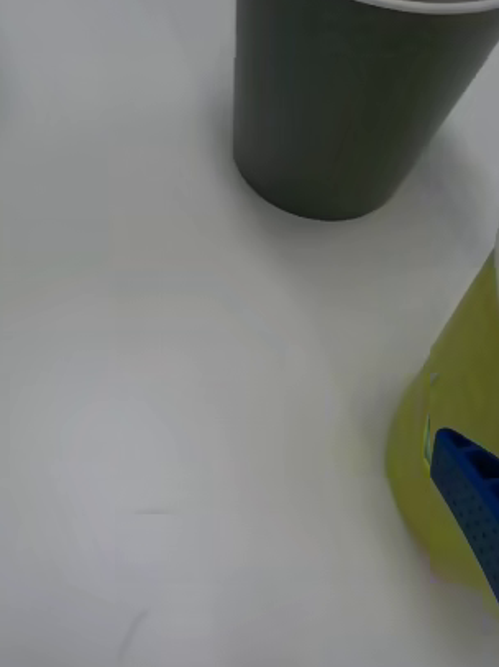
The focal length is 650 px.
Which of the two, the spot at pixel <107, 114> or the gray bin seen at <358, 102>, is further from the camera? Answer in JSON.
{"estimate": "spot at pixel <107, 114>"}
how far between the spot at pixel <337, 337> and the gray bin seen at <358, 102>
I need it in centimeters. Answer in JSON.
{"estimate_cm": 17.6}
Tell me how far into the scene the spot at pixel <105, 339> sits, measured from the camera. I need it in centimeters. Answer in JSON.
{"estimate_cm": 46.9}
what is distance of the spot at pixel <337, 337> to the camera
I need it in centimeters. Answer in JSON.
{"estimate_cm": 50.1}
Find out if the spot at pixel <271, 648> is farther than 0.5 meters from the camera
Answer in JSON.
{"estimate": false}
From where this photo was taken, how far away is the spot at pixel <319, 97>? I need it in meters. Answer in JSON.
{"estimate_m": 0.416}
